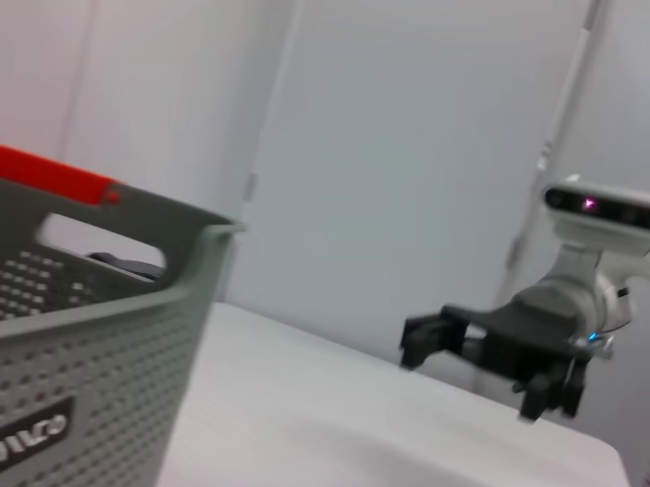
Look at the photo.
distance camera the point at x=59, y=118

About 0.573 meters from the camera.

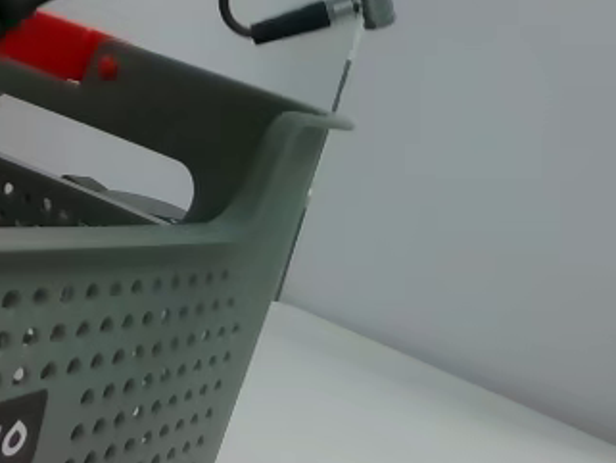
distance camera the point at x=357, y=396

About 0.777 meters from the camera.

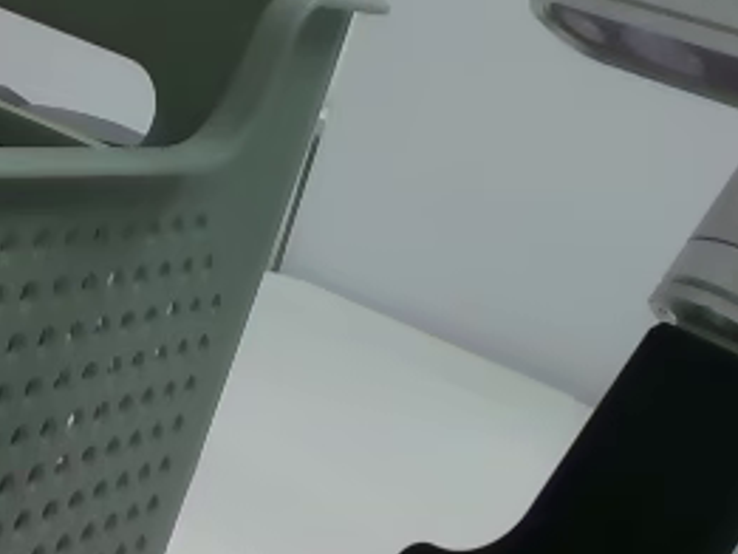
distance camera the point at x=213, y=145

About 0.347 meters from the camera.

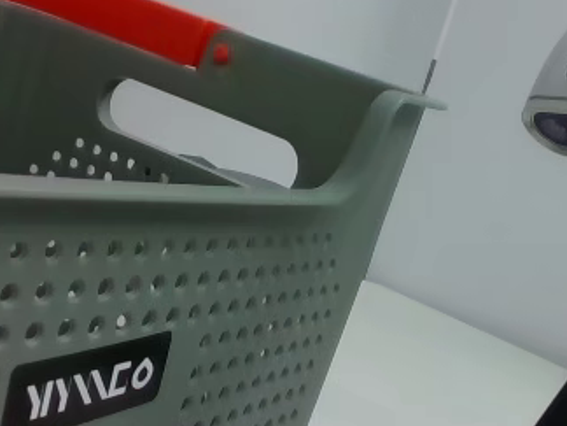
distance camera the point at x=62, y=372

About 0.266 meters from the camera.

